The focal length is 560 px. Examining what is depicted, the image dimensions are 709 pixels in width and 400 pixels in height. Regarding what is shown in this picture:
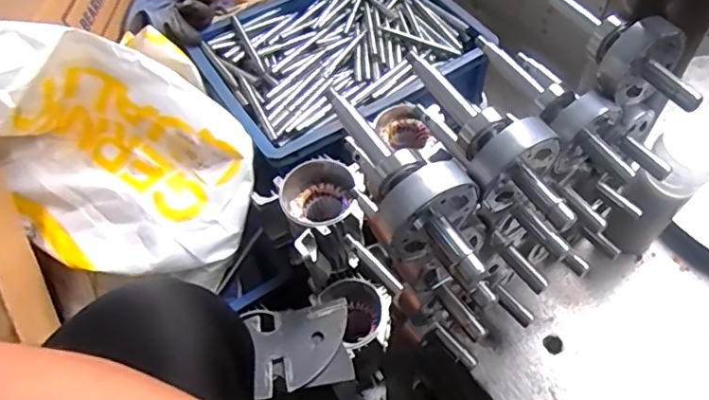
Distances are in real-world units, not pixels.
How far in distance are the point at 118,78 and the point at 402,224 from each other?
0.55m

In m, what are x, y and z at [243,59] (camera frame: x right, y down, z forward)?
(-0.162, -0.212, 0.847)

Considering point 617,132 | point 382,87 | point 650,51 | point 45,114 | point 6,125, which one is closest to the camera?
point 650,51

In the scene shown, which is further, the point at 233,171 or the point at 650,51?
the point at 233,171

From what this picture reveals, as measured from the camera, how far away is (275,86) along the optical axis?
2.642ft

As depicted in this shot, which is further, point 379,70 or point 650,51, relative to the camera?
point 379,70

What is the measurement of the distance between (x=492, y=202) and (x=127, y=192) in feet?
1.80

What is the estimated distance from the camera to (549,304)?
426 mm

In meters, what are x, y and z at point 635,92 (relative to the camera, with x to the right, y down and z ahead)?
(0.166, -0.063, 0.307)

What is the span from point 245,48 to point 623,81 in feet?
2.18

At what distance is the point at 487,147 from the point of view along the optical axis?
0.26m

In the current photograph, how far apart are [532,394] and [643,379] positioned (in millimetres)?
85

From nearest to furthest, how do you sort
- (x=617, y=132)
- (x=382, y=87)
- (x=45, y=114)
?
(x=617, y=132) → (x=45, y=114) → (x=382, y=87)

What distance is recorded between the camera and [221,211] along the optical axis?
728 mm

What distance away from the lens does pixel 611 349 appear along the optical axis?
409 millimetres

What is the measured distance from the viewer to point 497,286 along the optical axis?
0.39 m

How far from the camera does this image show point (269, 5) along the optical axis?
0.91 m

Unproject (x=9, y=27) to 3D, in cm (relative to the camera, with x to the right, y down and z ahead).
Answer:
(-34.6, -17.7, 60.5)

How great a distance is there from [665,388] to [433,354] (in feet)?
1.43

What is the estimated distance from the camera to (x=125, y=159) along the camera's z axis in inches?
28.61

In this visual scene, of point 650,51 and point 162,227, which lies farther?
point 162,227

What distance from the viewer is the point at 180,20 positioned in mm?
848

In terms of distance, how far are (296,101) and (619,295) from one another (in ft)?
1.65
